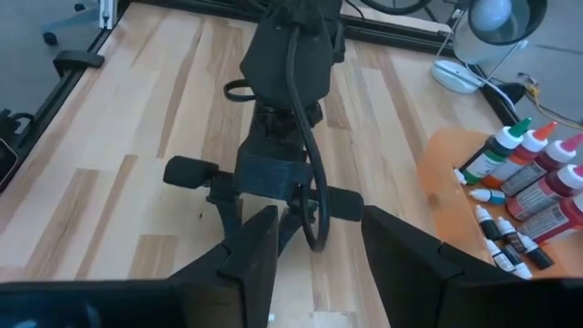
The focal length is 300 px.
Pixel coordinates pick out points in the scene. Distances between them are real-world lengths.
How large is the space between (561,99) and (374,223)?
335.2cm

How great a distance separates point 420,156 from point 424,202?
8.8cm

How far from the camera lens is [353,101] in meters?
0.51

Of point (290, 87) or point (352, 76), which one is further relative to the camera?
point (352, 76)

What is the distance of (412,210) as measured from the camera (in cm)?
38.9

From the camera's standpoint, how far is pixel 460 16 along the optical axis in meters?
0.53

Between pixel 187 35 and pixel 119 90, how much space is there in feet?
0.61

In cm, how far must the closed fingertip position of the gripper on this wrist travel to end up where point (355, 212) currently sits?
17.5

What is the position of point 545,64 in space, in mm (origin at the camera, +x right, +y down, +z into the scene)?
(2481, -1004, 2885)

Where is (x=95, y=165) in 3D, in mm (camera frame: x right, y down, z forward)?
(-226, -1, 339)

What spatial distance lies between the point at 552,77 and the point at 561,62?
18.31 inches

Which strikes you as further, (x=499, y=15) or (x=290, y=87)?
(x=499, y=15)

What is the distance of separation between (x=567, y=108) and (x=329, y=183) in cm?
305.8

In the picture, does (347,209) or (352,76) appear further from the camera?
(352,76)

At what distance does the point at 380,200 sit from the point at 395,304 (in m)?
0.32

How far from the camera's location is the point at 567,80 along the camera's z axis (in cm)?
275.4

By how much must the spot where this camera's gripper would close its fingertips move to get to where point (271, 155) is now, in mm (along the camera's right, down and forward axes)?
(-27, -27, 127)

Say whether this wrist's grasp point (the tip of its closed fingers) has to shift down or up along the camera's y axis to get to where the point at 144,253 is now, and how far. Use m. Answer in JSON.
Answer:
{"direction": "down", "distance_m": 0.067}

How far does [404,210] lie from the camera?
387 mm

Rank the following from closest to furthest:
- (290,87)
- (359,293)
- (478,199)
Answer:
(290,87) < (359,293) < (478,199)

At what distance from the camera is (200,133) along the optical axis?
399mm

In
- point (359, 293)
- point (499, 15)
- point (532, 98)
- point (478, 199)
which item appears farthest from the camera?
point (532, 98)

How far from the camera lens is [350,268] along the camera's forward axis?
323 mm

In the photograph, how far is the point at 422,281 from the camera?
0.07m

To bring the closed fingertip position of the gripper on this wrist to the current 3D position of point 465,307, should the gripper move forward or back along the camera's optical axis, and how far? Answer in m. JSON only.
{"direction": "back", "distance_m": 0.057}

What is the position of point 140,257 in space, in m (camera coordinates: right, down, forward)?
(-0.147, 0.088, 0.287)

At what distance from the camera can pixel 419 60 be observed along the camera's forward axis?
65.4 cm
